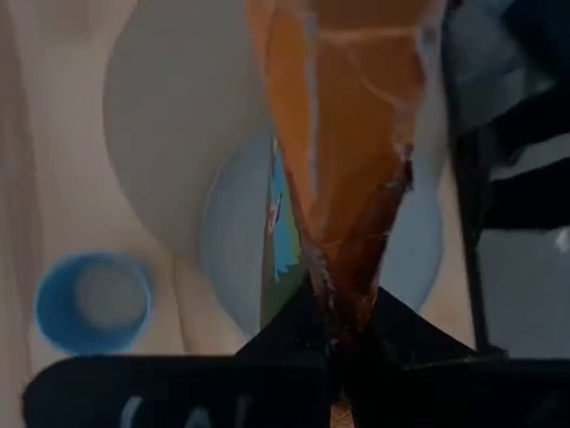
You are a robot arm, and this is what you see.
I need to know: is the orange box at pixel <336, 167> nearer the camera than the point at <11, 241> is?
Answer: Yes
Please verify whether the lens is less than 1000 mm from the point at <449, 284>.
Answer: Yes
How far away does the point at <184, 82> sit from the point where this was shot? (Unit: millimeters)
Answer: 405 mm
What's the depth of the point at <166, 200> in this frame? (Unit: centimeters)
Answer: 39.4 cm
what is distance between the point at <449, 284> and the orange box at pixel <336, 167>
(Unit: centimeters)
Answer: 45.0 cm
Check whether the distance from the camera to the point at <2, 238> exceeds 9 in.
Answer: Yes
